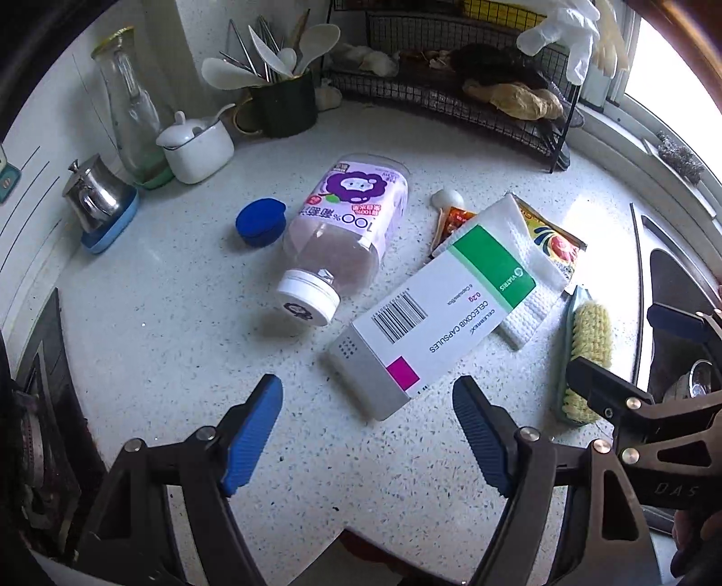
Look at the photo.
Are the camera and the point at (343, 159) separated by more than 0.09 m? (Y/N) Y
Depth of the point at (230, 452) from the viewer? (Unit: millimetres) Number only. 63
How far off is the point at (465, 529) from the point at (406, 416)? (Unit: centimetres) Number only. 8.5
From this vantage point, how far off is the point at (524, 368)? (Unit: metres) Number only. 0.158
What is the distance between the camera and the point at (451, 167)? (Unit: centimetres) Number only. 25.9
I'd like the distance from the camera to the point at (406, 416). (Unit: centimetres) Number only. 15.4
